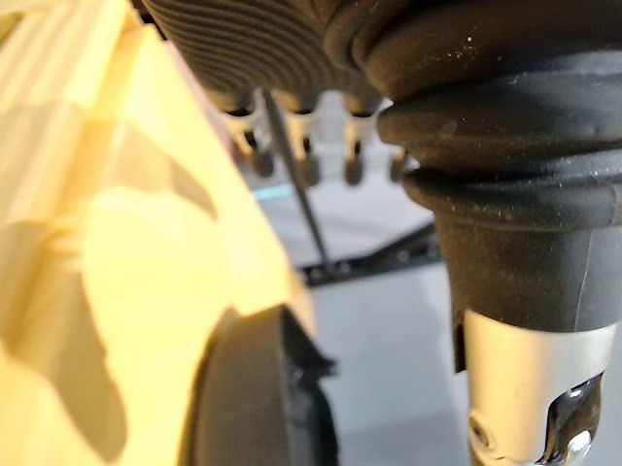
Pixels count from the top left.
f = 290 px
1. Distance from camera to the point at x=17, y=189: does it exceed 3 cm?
Yes
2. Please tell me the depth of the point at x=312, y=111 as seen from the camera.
Approximately 4.6 in
